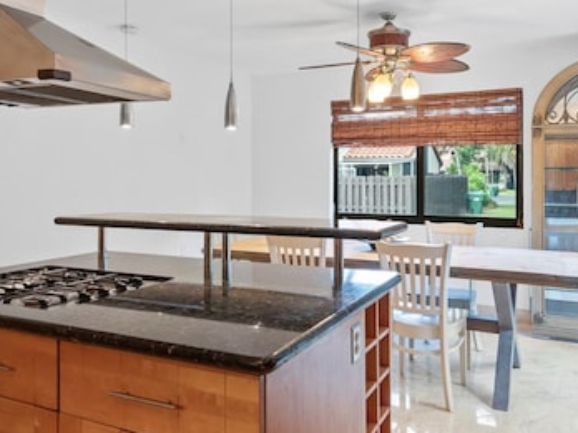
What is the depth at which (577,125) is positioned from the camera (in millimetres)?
4180

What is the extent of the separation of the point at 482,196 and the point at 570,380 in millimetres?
1806

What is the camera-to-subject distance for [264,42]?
4.21 m

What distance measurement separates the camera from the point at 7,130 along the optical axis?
3280 millimetres

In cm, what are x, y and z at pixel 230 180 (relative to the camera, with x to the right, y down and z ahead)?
(-59, -38, 536)

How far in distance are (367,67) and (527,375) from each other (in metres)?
2.63

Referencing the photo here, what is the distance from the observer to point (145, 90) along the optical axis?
1.95 m

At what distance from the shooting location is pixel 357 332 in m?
1.72

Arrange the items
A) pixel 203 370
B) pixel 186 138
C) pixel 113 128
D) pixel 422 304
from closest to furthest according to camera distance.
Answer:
pixel 203 370 → pixel 422 304 → pixel 113 128 → pixel 186 138

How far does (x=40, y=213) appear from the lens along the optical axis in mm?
3503

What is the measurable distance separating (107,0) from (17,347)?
2.45 meters

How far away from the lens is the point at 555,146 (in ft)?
14.1

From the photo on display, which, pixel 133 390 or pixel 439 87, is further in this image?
pixel 439 87

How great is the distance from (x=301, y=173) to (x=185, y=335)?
4.15 meters

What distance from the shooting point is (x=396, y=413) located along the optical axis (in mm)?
2942

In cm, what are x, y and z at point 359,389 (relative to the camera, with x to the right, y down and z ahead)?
(23, 55, 173)

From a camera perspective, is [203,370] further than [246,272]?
No

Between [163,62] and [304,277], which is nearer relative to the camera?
[304,277]

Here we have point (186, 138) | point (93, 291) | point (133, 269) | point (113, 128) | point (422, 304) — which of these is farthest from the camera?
point (186, 138)

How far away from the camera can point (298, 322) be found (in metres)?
1.44

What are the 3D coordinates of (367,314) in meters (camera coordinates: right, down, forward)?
(0.28, 0.34, 1.90)

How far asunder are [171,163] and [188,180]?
0.26 metres

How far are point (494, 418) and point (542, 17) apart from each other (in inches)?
102
